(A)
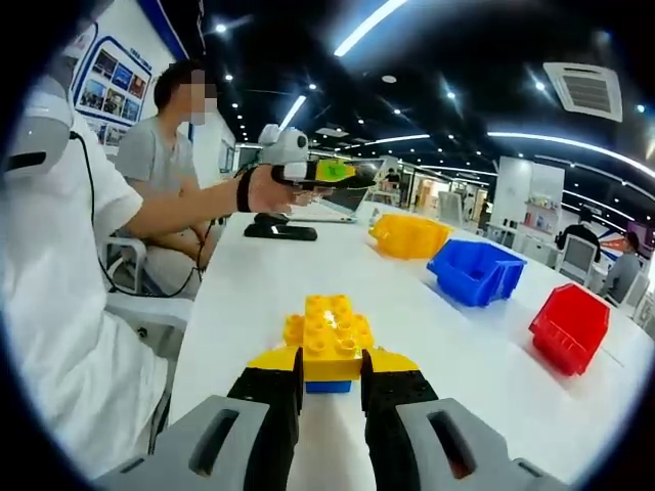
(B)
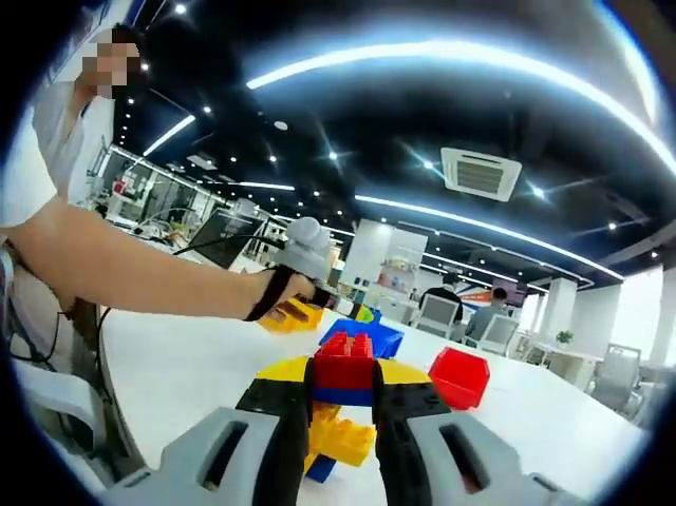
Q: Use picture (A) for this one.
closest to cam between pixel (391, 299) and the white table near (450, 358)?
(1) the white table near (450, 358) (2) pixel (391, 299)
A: (1) the white table near (450, 358)
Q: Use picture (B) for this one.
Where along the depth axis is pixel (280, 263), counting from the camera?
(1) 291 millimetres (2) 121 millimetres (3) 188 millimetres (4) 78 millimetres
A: (1) 291 millimetres
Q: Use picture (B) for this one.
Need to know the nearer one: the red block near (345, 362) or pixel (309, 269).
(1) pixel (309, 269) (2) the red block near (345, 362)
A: (2) the red block near (345, 362)
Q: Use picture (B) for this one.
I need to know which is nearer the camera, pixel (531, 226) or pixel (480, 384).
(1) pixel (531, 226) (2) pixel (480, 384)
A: (2) pixel (480, 384)
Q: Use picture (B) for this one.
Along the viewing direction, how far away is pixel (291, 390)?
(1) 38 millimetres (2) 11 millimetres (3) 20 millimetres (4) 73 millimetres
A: (4) 73 millimetres
